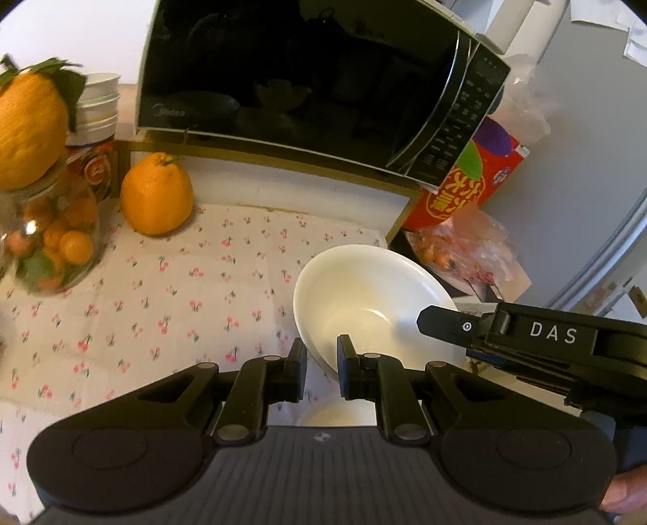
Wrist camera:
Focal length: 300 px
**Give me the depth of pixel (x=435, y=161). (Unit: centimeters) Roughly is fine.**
Looks like 41 cm.

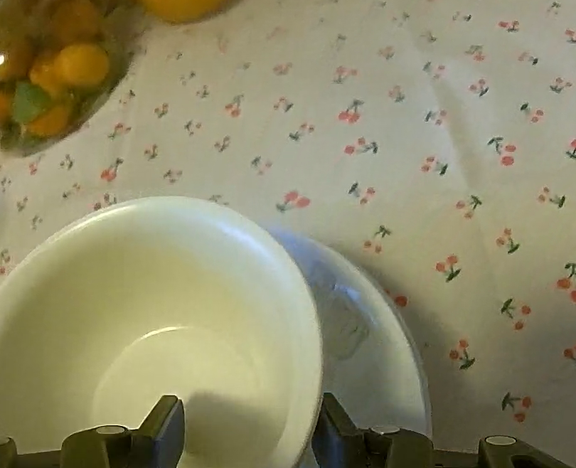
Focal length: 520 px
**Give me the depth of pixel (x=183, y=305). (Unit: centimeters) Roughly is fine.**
Looks like 16 cm.

